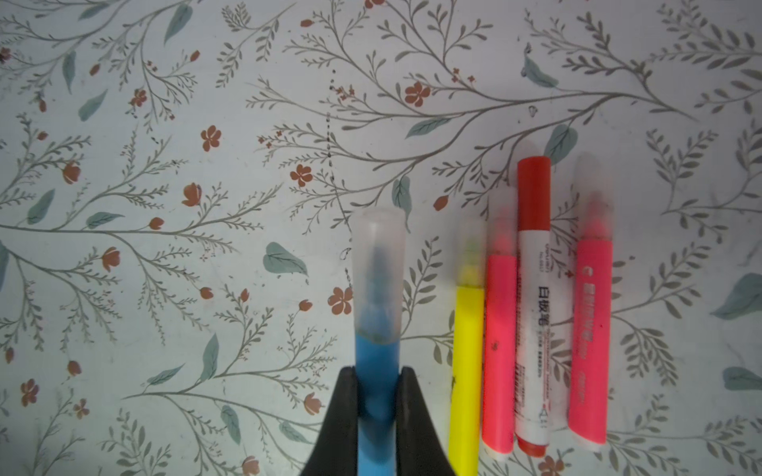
Suppose a light puff of air blows the blue pen at 377,323 slightly toward the camera's left. Do the blue pen at 377,323 and the pink pen at 588,394 end up further apart or closer together? -> Further apart.
Suppose the blue pen at 377,323 got nudged directly away from the solid red cap at 535,166. Would it move to the left or right in the image? -> Left.
Moving a pointer leftward across the image, is the pink pen at 588,394 reached after the yellow pen at 469,298? -> No.
